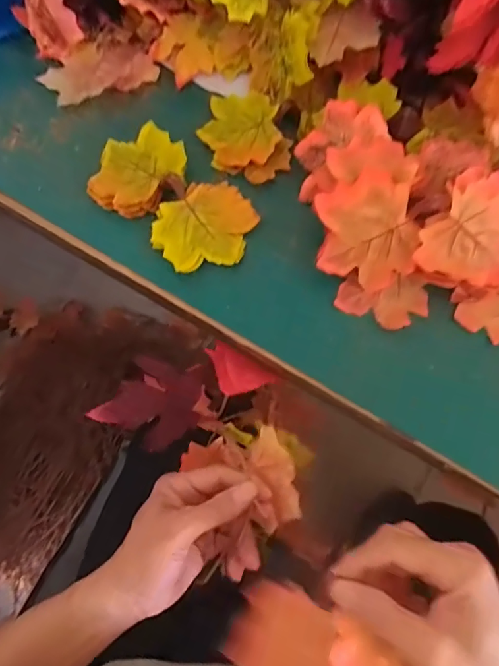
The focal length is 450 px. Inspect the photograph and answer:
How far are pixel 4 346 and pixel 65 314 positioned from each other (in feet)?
0.50

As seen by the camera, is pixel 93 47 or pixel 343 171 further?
pixel 93 47

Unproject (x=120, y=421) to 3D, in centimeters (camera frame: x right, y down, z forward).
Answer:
(-10.9, 7.5, 38.1)

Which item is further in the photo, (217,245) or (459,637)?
(217,245)

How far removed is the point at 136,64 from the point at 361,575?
21.13 inches

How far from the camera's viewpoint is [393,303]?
1.307ft

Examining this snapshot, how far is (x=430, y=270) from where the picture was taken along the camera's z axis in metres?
0.36

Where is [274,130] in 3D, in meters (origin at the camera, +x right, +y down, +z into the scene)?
(0.025, -0.204, 0.447)

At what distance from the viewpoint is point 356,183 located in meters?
0.37

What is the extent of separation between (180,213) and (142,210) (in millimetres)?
38

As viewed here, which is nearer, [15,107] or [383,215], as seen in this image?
[383,215]

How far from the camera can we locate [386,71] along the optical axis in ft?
1.42

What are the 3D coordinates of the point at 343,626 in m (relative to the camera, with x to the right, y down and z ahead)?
(0.059, 0.182, 0.281)

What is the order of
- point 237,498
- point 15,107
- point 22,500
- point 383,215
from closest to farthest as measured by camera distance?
1. point 237,498
2. point 383,215
3. point 15,107
4. point 22,500

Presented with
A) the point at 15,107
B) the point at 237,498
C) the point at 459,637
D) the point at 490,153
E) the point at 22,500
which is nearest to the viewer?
the point at 459,637

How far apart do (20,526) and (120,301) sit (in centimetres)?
58.0

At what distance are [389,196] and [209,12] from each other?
0.31 metres

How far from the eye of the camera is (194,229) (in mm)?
415

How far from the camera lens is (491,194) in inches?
14.05

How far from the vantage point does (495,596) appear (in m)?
0.26

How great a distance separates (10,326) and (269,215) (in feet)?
2.87

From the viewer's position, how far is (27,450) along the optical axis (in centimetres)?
89.8

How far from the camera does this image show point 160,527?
0.33 metres
